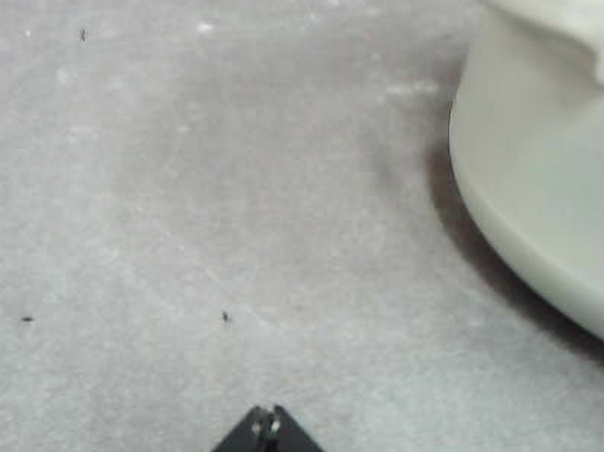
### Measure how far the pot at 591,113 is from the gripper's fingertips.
About 13.6 cm

